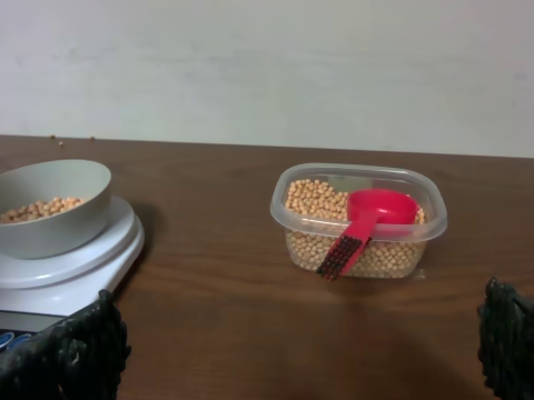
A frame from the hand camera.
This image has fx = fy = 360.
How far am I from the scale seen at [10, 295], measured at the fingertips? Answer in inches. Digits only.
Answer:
12.2
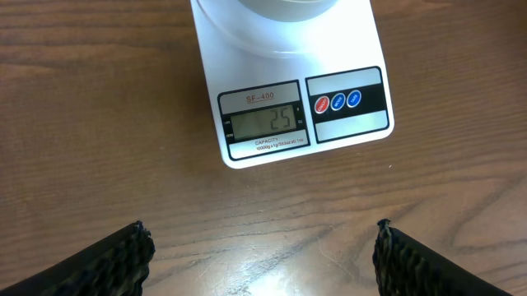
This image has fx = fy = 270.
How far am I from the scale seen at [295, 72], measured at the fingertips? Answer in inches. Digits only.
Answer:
6.3
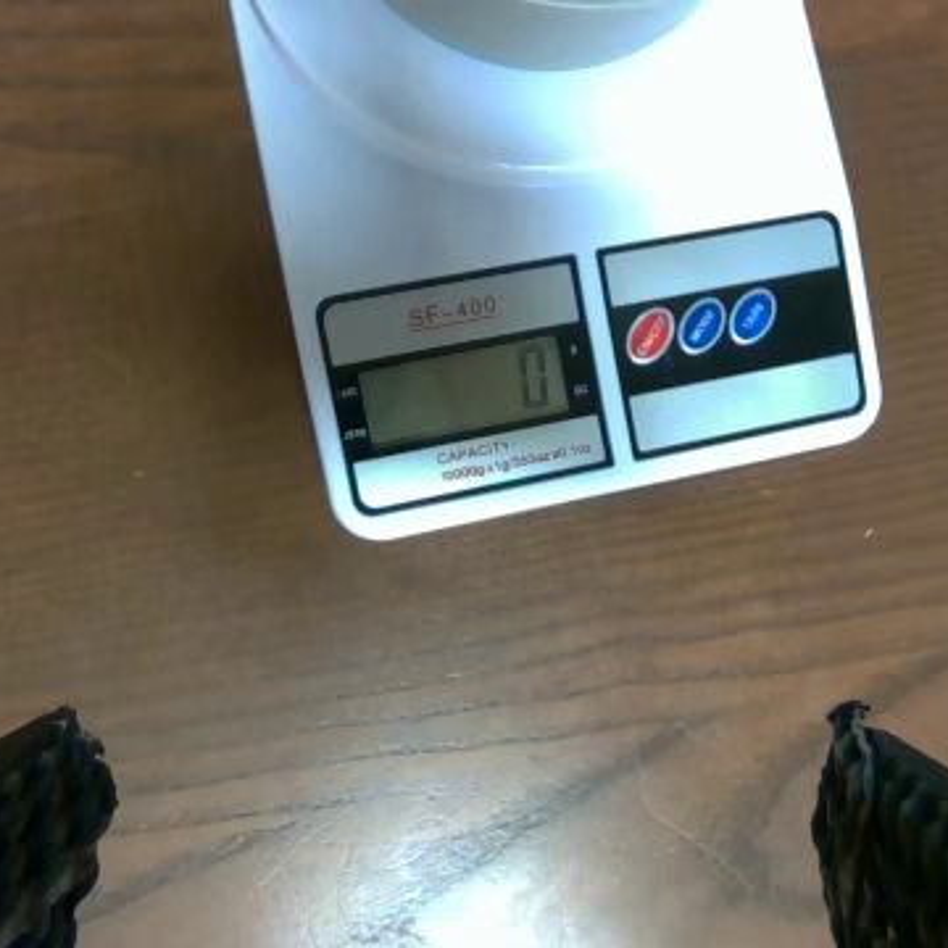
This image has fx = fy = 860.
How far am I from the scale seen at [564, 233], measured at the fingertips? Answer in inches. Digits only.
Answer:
6.3
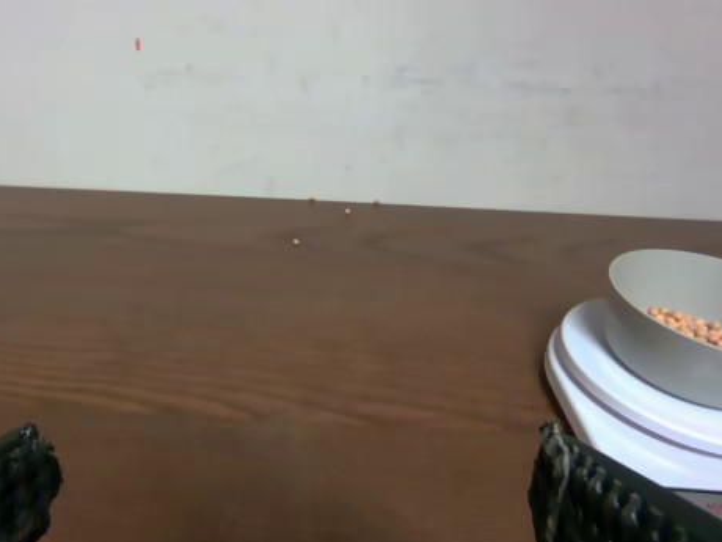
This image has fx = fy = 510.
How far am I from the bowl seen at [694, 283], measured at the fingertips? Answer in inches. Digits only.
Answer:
14.4
